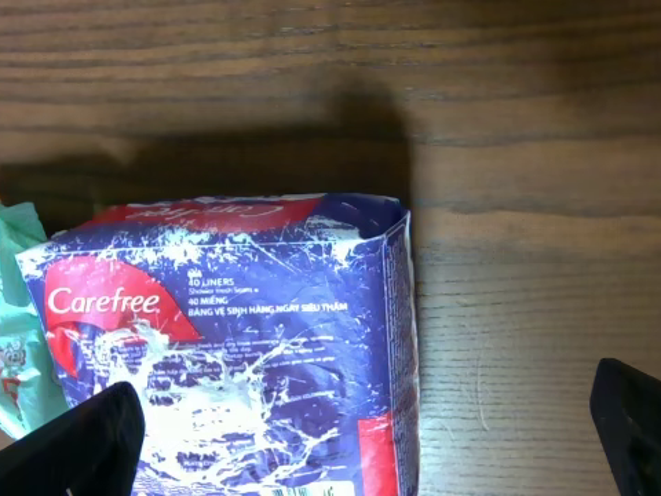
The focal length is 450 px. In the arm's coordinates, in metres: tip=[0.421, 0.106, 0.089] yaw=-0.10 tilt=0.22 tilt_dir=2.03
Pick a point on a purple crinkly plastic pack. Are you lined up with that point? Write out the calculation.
Purple crinkly plastic pack: pixel (226, 302)
Going straight down, the gripper lands at: (369, 330)
Error right in the picture ≈ -0.042 m
Error up in the picture ≈ 0.008 m
Picture right, in the arm's axes = (cos(yaw), sin(yaw)) = (cos(-0.10), sin(-0.10)) = (0.995, -0.100)
Picture up, in the arm's axes = (-sin(yaw), cos(yaw)) = (0.100, 0.995)
Move = error right × picture right + error up × picture up = -0.042 × (0.995, -0.100) + 0.008 × (0.100, 0.995) = (-0.041, 0.012) m
Goal = tip + move = (0.421, 0.106) + (-0.041, 0.012) = (0.380, 0.118) m
Distance to move = √((-0.041)² + 0.012²) = 0.043 m
Lined up (within 0.02 m)? 0.043 ≥ 0.02, so no
